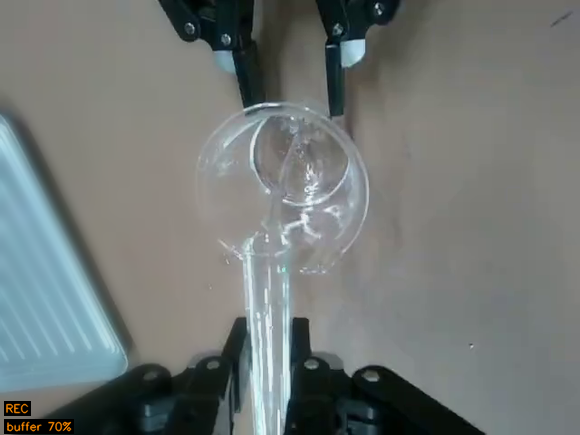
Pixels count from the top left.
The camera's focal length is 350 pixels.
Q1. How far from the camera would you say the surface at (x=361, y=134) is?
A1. 24cm

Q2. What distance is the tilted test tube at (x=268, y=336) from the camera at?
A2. 14cm

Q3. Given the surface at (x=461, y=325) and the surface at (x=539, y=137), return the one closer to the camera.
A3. The surface at (x=539, y=137)

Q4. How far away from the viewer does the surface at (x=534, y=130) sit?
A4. 22cm

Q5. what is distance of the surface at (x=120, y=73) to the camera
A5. 24cm

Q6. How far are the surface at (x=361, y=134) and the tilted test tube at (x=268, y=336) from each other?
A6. 15cm

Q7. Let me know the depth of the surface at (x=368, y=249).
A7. 27cm

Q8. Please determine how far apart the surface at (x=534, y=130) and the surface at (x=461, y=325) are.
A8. 16cm

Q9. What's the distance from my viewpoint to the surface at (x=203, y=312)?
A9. 31cm

